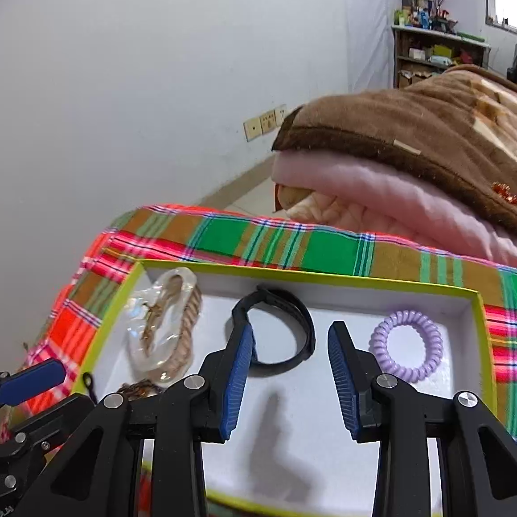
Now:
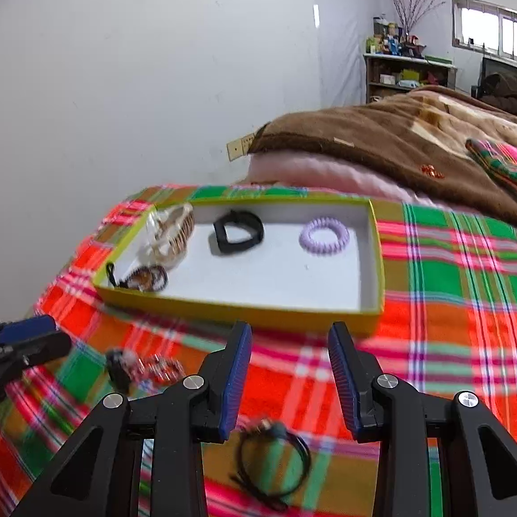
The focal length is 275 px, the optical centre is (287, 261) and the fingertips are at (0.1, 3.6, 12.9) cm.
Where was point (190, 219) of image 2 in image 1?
[195, 299]
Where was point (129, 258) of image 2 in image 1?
[113, 353]
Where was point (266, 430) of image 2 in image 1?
out of view
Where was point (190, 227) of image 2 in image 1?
[197, 307]
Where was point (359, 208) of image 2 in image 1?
[459, 298]
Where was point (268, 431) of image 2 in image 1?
out of view
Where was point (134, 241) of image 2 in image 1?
[117, 325]
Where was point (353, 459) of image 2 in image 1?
out of view
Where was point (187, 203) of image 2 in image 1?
[188, 266]
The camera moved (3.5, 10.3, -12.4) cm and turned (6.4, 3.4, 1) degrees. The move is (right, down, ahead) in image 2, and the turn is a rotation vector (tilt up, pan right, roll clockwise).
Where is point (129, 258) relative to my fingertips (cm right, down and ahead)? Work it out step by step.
Match in image 1: (113, 353)
Lens distortion: too large to triangulate
Depth: about 29.4 cm
Right of the camera: about -19.1 cm
Down from the camera: about -0.3 cm
Offset = (right, down, depth) - fingertips = (-19.1, -0.3, 29.4) - (0.1, 3.6, 12.9) = (-19.2, -3.9, 16.5) cm
Would the fingertips close on that exact spot? no
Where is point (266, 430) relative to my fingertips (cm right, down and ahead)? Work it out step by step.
Match in image 1: out of view, so can't triangulate
Depth: about 15.5 cm
Right of the camera: about -1.3 cm
Down from the camera: about 11.1 cm
Offset = (right, down, depth) - fingertips = (-1.3, 11.1, 15.5) - (0.1, 3.6, 12.9) = (-1.4, 7.5, 2.6) cm
Would the fingertips close on that exact spot? no
